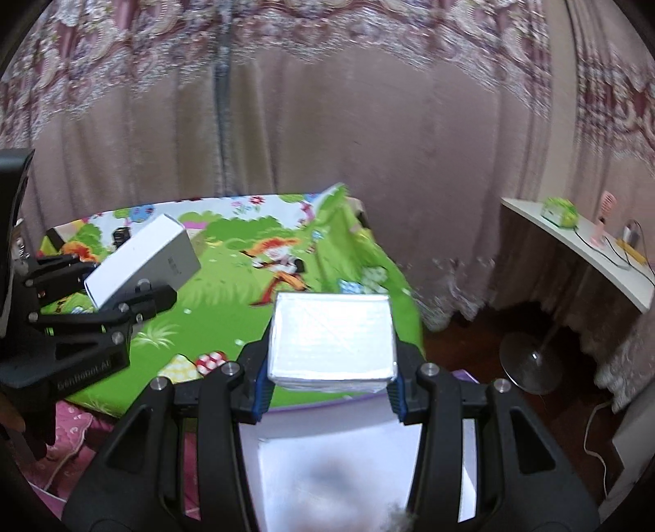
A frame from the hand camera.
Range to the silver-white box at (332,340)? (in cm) 8 centimetres
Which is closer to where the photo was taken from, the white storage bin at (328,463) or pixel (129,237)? the white storage bin at (328,463)
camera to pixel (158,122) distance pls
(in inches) 21 inches
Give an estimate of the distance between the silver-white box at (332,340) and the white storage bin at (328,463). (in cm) 31 centimetres
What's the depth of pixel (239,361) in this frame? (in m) 0.08 metres
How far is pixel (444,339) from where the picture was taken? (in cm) 104 centimetres
